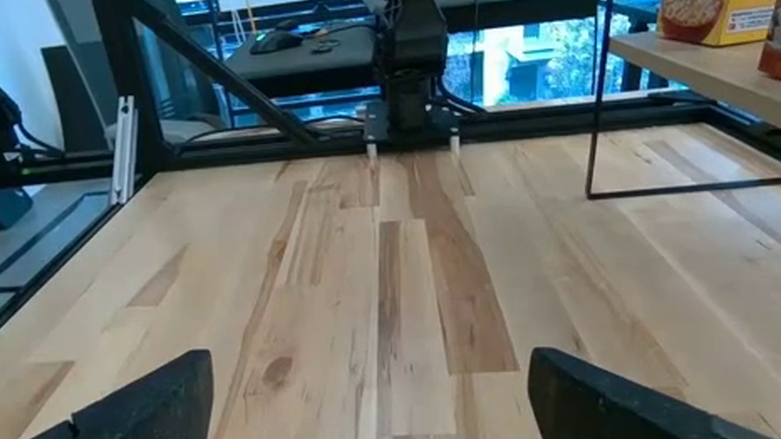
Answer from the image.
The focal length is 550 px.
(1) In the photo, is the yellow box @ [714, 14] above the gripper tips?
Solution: yes
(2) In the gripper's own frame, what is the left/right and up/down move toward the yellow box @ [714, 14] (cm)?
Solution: right: 25.2, up: 9.4
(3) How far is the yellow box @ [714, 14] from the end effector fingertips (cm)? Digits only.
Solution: 41.1
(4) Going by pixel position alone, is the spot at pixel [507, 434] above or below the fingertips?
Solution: below
